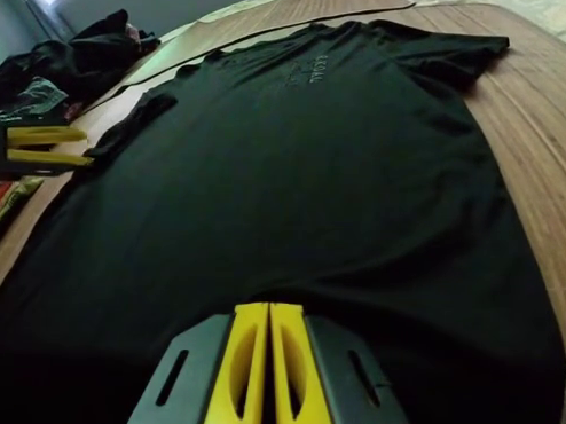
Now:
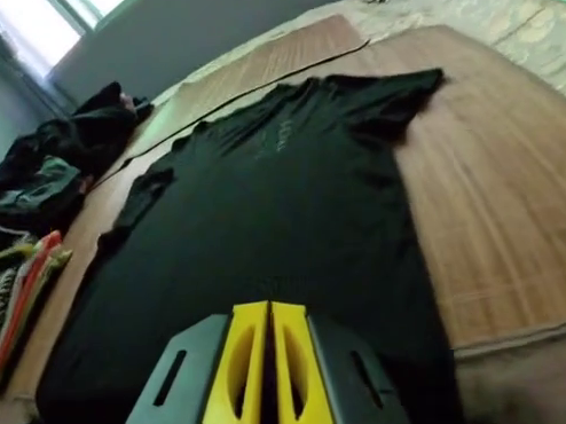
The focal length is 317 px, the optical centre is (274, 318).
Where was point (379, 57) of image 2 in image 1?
[430, 18]
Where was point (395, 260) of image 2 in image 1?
[486, 220]
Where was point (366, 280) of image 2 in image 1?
[447, 238]
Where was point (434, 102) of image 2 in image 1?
[502, 67]
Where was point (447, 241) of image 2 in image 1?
[544, 212]
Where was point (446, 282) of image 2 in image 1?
[550, 262]
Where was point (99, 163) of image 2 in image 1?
[90, 89]
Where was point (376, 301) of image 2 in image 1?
[465, 270]
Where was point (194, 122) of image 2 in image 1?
[206, 52]
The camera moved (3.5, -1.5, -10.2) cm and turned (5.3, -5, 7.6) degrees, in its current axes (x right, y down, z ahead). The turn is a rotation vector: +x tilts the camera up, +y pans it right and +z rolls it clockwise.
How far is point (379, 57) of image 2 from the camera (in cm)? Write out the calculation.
Same point in image 1: (430, 18)
Lens distortion: too large to triangulate
Depth ≈ 54.0 cm
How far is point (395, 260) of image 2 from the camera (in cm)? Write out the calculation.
Same point in image 1: (486, 220)
Lens distortion: too large to triangulate
Depth ≈ 26.8 cm
